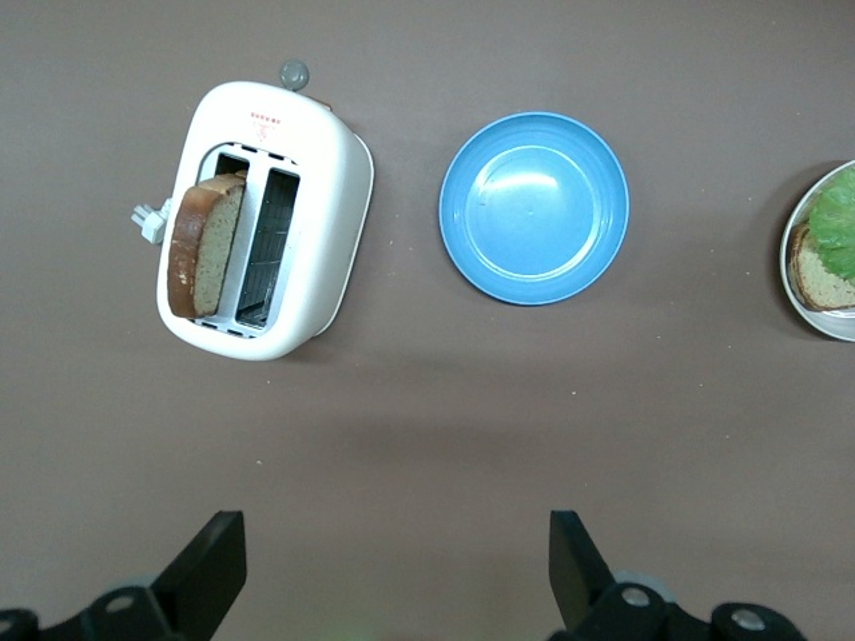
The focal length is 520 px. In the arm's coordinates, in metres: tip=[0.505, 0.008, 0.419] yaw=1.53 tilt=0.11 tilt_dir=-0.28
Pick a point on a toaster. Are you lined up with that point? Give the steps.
Toaster: pixel (307, 167)
Going straight down, the gripper lands at: (432, 308)
Gap right in the image ≈ -0.091 m
Gap up in the image ≈ 0.138 m
Image right, in the arm's axes = (cos(yaw), sin(yaw)) = (cos(1.53), sin(1.53)) = (0.041, 0.999)
Image up, in the arm's axes = (-sin(yaw), cos(yaw)) = (-0.999, 0.041)
Move = gap right · image right + gap up · image up = -0.091 · (0.041, 0.999) + 0.138 · (-0.999, 0.041) = (-0.142, -0.085) m
Target = tip + move = (0.505, 0.008) + (-0.142, -0.085) = (0.363, -0.077) m
Length of the move = √((-0.142)² + (-0.085)²) = 0.165 m
Lined up (within 0.02 m)? 0.165 ≥ 0.02, so no
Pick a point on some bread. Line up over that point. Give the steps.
Bread: pixel (206, 219)
Going straight down, the gripper lands at: (432, 308)
Gap right in the image ≈ -0.147 m
Gap up in the image ≈ 0.100 m
Image right, in the arm's axes = (cos(yaw), sin(yaw)) = (cos(1.53), sin(1.53)) = (0.041, 0.999)
Image up, in the arm's axes = (-sin(yaw), cos(yaw)) = (-0.999, 0.041)
Move = gap right · image right + gap up · image up = -0.147 · (0.041, 0.999) + 0.100 · (-0.999, 0.041) = (-0.106, -0.143) m
Target = tip + move = (0.505, 0.008) + (-0.106, -0.143) = (0.399, -0.135) m
Length of the move = √((-0.106)² + (-0.143)²) = 0.178 m
Already lined up (within 0.02 m)? 0.178 ≥ 0.02, so no
